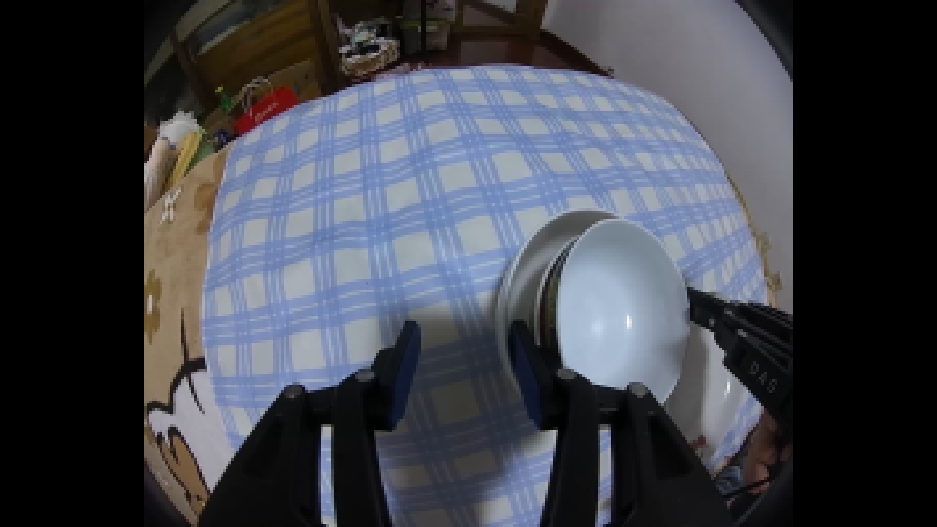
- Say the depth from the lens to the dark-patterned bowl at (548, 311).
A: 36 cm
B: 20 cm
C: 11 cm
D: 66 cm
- C
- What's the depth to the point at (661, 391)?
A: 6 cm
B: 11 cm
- B
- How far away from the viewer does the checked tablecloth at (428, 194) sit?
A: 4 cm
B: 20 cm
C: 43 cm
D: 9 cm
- B
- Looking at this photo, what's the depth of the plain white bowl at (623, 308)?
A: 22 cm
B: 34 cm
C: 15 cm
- C
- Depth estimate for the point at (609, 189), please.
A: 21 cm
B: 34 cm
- A
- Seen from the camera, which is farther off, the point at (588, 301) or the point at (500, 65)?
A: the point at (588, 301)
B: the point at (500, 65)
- B
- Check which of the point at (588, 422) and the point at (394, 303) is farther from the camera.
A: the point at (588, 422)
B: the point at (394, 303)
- B
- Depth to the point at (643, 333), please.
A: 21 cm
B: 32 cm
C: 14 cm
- C
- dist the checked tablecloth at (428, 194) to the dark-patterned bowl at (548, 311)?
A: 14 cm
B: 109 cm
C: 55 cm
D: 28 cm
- A
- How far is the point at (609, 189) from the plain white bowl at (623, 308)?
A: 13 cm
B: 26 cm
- A
